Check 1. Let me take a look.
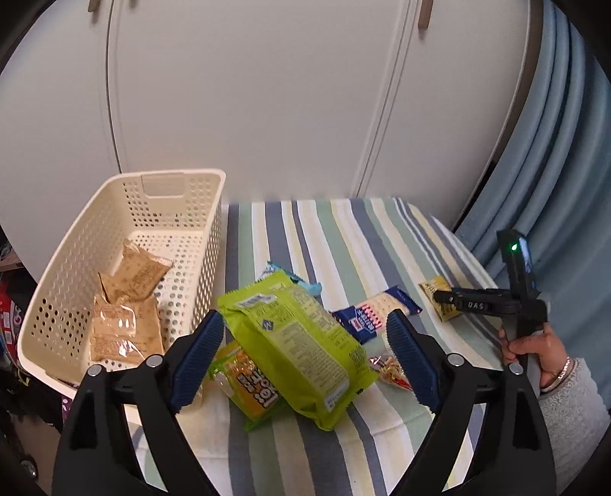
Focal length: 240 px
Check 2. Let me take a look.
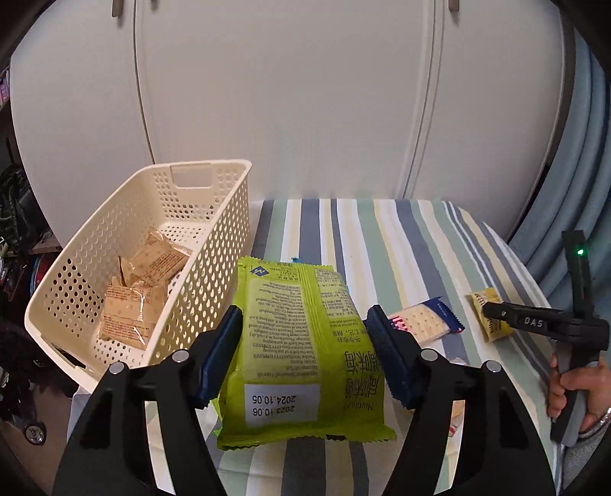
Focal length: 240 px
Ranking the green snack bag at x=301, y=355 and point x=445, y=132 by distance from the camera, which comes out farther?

Point x=445, y=132 is deeper.

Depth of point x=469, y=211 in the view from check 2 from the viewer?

Point x=469, y=211 in the view from check 2 sits about 44.5 centimetres away.

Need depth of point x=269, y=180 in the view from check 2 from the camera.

The depth is 38.4 centimetres.

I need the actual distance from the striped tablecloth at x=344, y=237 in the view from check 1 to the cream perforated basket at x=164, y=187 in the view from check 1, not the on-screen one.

Looks like 30.6 centimetres.

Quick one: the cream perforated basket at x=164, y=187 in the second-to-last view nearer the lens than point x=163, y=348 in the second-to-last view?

no

